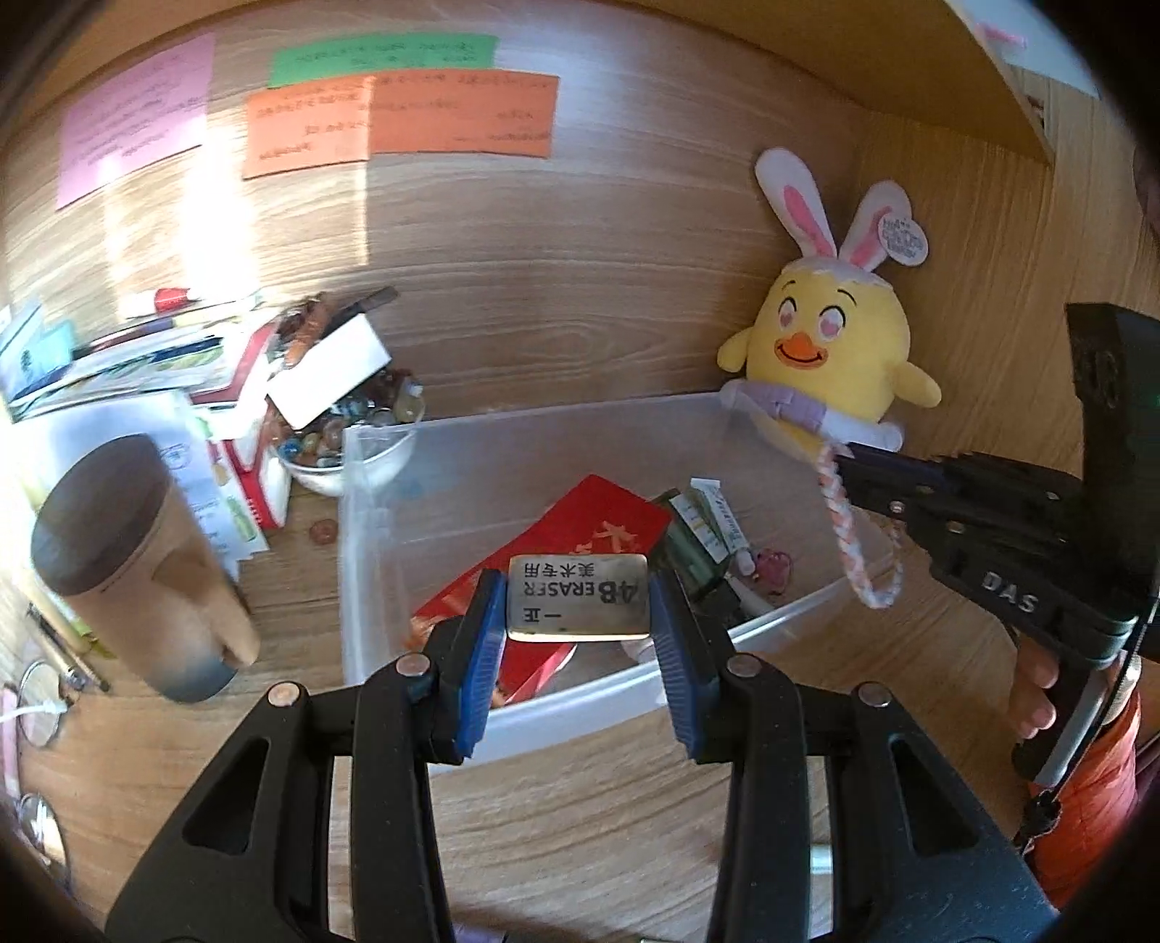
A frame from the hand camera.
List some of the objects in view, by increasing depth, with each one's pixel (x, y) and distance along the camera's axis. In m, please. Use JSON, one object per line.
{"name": "orange sticky note", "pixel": [435, 110], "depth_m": 0.204}
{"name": "red envelope", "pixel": [597, 516], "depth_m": 0.224}
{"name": "white bowl", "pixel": [381, 468], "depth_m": 0.234}
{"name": "clear plastic box", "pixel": [469, 485], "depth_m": 0.262}
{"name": "yellow plush toy", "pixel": [825, 355], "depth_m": 0.300}

